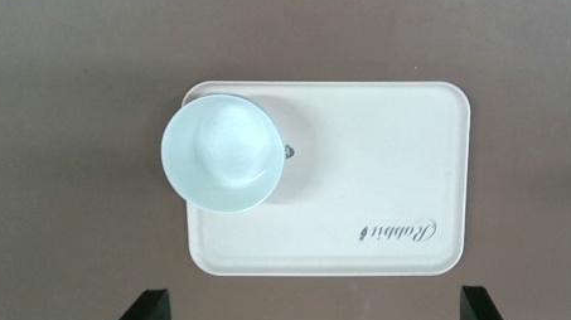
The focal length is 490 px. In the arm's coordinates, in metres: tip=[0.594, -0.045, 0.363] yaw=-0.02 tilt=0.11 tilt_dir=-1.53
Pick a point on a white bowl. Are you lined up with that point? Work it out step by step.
White bowl: at (224, 153)
Going straight down, the gripper lands at: (336, 105)
Offset right in the picture: about -0.117 m
Offset up in the picture: about -0.046 m
Picture right, in the arm's axes = (cos(yaw), sin(yaw)) = (cos(-0.02), sin(-0.02)) = (1.000, -0.020)
Picture up, in the arm's axes = (-sin(yaw), cos(yaw)) = (0.020, 1.000)
Move = offset right * picture right + offset up * picture up = -0.117 * (1.000, -0.020) + (-0.046) * (0.020, 1.000) = (-0.118, -0.044) m
New position = tip + move = (0.594, -0.045) + (-0.118, -0.044) = (0.476, -0.089) m
Distance to move = sqrt((-0.118)^2 + (-0.044)^2) = 0.126 m
Lined up (within 0.02 m)? 0.126 >= 0.02, so no
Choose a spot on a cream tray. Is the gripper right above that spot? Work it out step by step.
Cream tray: at (357, 182)
Going straight down, the gripper lands at: (336, 105)
Offset right in the picture: about 0.021 m
Offset up in the picture: about -0.087 m
Picture right, in the arm's axes = (cos(yaw), sin(yaw)) = (cos(-0.02), sin(-0.02)) = (1.000, -0.020)
Picture up, in the arm's axes = (-sin(yaw), cos(yaw)) = (0.020, 1.000)
Move = offset right * picture right + offset up * picture up = 0.021 * (1.000, -0.020) + (-0.087) * (0.020, 1.000) = (0.019, -0.087) m
New position = tip + move = (0.594, -0.045) + (0.019, -0.087) = (0.613, -0.132) m
Distance to move = sqrt(0.019^2 + (-0.087)^2) = 0.089 m
Lined up (within 0.02 m)? 0.089 >= 0.02, so no
